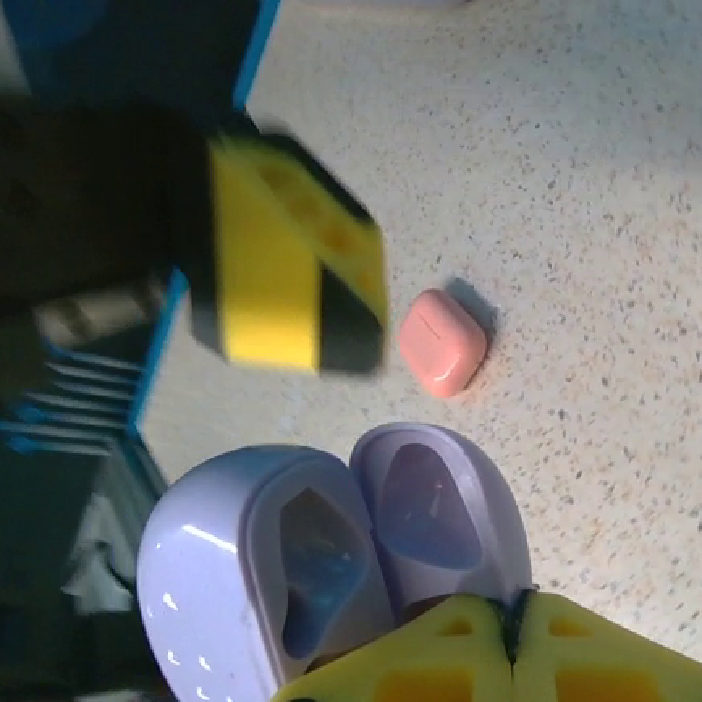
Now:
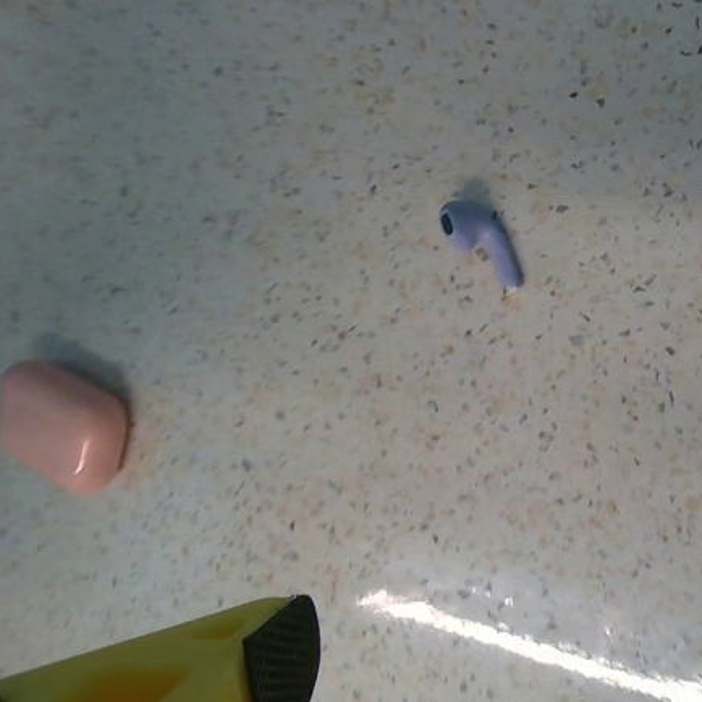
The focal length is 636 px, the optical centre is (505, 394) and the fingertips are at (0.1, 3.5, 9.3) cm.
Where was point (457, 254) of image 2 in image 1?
out of view
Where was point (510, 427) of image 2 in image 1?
out of view
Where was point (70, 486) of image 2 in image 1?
[428, 388]
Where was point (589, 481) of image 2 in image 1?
out of view
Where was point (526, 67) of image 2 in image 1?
out of view
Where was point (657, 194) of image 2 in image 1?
out of view
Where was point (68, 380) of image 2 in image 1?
[459, 311]
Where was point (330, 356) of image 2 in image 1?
[666, 345]
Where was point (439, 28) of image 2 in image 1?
out of view
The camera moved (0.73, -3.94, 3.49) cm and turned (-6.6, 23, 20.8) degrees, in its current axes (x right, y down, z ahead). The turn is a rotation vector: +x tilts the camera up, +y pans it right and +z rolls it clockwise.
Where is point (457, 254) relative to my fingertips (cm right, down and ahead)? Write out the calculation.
Match in image 1: out of view, so can't triangulate
Estimated depth: about 20.2 cm
Right of the camera = (x - centre x) * depth / focal length = (457 - 505) * 20.2 / 636 = -1.5 cm
Down from the camera = (y - centre y) * depth / focal length = (254 - 394) * 20.2 / 636 = -4.4 cm
From the fingertips = (right, down, depth) - fingertips = (-1.5, -4.4, 20.2) - (0.1, 3.5, 9.3) = (-1.6, -7.9, 10.9) cm
If I closed now, would that point be between the fingertips? no
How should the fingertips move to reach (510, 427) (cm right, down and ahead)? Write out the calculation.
Match in image 1: out of view, so can't triangulate
Estimated depth: about 20.3 cm
Right of the camera = (x - centre x) * depth / focal length = (510 - 505) * 20.3 / 636 = 0.2 cm
Down from the camera = (y - centre y) * depth / focal length = (427 - 394) * 20.3 / 636 = 1.1 cm
From the fingertips = (right, down, depth) - fingertips = (0.2, 1.1, 20.3) - (0.1, 3.5, 9.3) = (0.1, -2.4, 11.0) cm
If I closed now, would that point be between the fingertips? no
